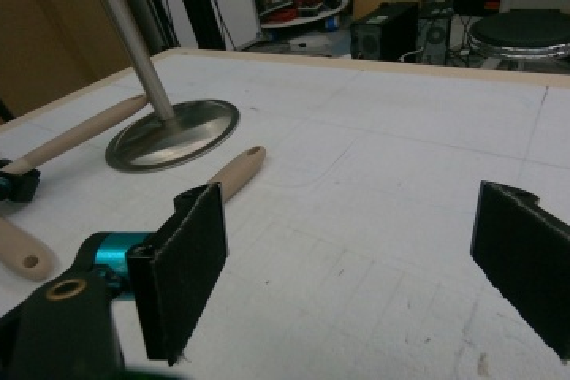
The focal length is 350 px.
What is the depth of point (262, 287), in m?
0.21
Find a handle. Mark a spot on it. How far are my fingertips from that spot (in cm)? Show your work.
Where the fingertips would meet: at (340, 209), depth ≈ 11.2 cm
Handle: at (238, 171), depth ≈ 27.7 cm
Ahead = object depth - fingertip depth = 27.7 - 11.2 = 16.5 cm
Right of the fingertips ≈ -6.9 cm
Down from the fingertips ≈ -2.1 cm
Total distance = sqrt(ahead^2 + right^2 + down^2) = sqrt(16.5^2 + (-6.9)^2 + (-2.1)^2) = 18.0 cm
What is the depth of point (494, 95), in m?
0.33
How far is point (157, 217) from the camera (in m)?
0.27
